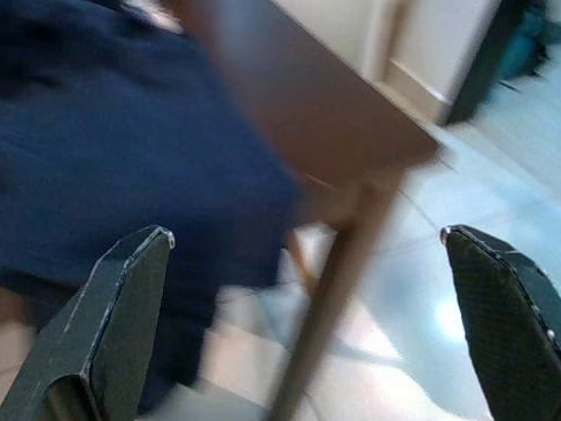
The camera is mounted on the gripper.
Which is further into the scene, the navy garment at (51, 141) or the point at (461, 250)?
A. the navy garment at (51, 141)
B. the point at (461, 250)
A. the navy garment at (51, 141)
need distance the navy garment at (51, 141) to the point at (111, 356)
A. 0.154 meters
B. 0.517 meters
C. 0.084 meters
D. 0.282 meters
D. 0.282 meters
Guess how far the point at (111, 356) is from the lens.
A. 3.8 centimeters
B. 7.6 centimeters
B. 7.6 centimeters
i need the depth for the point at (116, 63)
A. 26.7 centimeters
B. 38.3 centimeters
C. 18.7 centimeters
B. 38.3 centimeters
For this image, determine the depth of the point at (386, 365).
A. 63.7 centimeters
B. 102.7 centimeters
B. 102.7 centimeters
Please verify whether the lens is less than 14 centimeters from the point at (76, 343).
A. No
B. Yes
B. Yes
